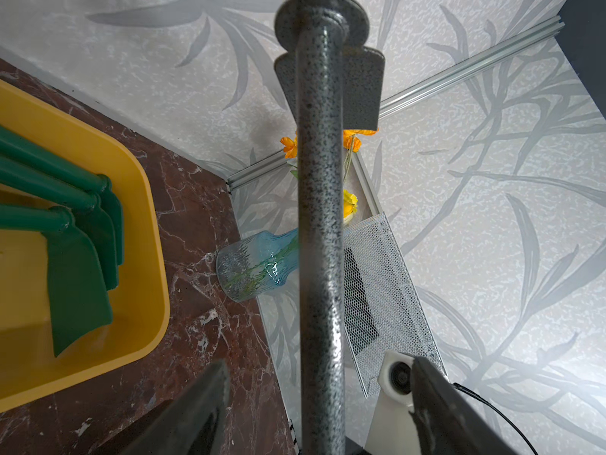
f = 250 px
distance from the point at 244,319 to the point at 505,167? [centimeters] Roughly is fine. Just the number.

73

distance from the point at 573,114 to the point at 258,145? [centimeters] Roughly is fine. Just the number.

81

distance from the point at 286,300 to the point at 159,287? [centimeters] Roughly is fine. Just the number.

45

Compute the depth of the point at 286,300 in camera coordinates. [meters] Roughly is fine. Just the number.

0.74

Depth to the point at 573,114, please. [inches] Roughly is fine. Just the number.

23

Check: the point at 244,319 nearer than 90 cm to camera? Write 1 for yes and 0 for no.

1

